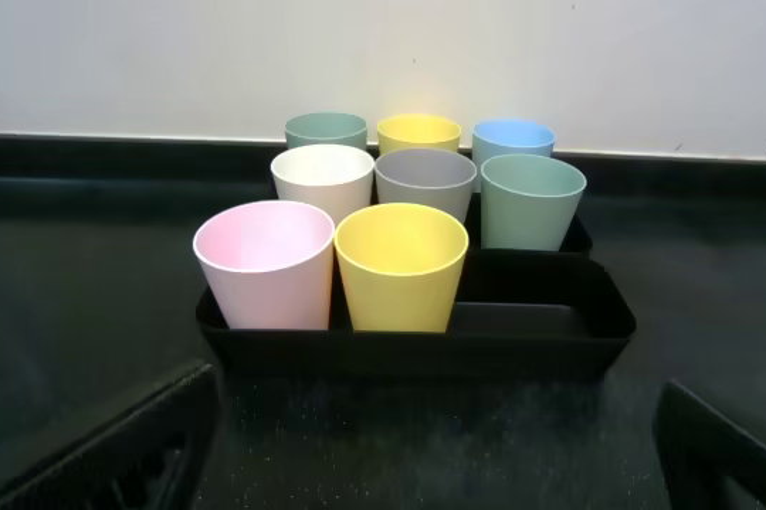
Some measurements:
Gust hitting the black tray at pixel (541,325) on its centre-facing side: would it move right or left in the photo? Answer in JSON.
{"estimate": "right"}
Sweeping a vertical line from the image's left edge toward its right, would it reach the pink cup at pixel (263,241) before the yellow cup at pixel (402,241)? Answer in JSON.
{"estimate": "yes"}
